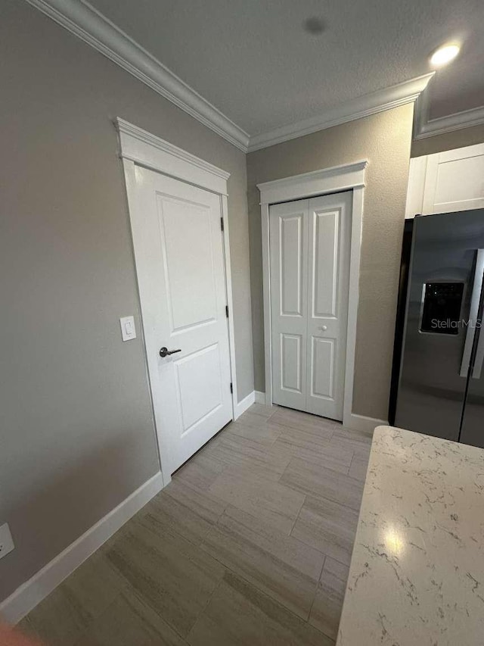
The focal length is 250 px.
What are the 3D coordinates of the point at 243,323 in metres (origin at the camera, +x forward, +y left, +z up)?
(2.50, -0.02, -0.01)

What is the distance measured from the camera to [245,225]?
93.4 inches

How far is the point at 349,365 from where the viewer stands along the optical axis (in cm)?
216

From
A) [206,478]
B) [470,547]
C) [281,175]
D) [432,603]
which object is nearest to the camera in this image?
[432,603]

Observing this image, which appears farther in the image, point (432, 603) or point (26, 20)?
point (26, 20)

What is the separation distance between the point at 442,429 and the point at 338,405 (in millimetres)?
747

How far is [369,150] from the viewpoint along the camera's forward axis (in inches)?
72.0

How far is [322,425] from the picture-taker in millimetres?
2330

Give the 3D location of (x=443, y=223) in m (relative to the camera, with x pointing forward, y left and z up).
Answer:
(1.61, -1.28, 0.64)

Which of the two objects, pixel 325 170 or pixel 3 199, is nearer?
pixel 3 199

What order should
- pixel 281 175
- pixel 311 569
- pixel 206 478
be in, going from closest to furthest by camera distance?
pixel 311 569 < pixel 206 478 < pixel 281 175

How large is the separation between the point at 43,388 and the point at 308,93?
230cm

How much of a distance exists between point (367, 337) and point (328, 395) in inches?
26.3

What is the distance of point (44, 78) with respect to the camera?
1.06 m

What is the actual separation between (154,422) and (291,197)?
202 centimetres

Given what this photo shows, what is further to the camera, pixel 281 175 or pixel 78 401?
pixel 281 175

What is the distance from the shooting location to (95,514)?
1358mm

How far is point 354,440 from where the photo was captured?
83.4 inches

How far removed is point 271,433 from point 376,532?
1766mm

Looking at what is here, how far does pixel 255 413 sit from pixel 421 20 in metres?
2.81

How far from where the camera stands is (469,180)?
1759 mm

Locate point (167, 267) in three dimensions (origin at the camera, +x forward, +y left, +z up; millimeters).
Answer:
(1648, 485, 359)

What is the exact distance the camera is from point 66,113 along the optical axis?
44.5 inches
